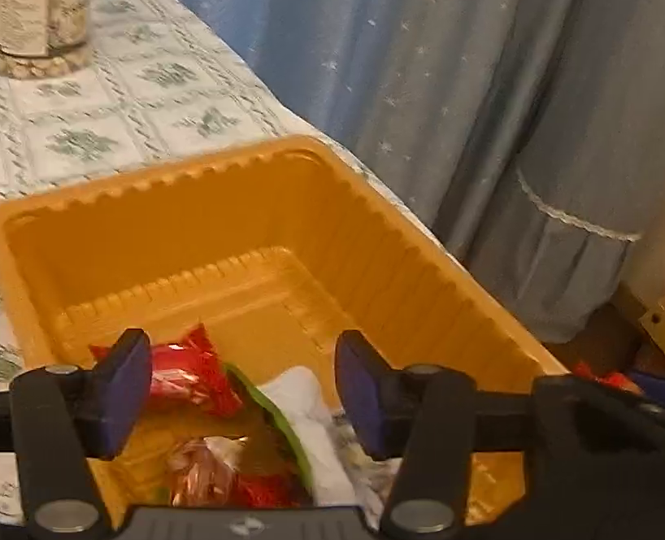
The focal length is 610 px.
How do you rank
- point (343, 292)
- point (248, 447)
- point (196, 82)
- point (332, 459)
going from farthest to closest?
point (196, 82), point (343, 292), point (248, 447), point (332, 459)

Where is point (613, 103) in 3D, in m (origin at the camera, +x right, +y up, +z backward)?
(0.567, 0.308, -1.084)

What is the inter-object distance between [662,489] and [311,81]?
38.60 inches

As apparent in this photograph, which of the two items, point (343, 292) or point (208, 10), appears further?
point (208, 10)

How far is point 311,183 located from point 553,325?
1264 mm

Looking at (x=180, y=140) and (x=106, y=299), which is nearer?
(x=106, y=299)

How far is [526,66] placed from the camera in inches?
48.14

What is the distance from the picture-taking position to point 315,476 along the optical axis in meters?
0.238

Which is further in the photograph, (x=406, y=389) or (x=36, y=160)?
(x=36, y=160)

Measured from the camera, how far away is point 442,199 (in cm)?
147.0

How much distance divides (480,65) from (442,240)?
0.494m

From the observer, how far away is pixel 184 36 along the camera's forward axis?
0.587 metres

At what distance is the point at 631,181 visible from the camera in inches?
46.56

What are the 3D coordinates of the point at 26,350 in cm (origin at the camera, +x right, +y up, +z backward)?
(-12.0, -3.5, -22.0)

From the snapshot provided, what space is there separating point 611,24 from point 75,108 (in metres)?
1.016

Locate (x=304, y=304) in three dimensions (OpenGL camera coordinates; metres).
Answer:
(-0.017, -0.021, -0.367)

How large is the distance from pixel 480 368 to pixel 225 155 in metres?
0.186

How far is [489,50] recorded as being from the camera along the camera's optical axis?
1192 mm

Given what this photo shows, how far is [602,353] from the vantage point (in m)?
1.545

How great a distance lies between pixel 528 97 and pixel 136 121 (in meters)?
1.035

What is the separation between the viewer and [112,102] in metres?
0.465

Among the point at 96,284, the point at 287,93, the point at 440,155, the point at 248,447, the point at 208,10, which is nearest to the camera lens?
the point at 248,447

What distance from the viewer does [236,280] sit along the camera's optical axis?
1.194 ft
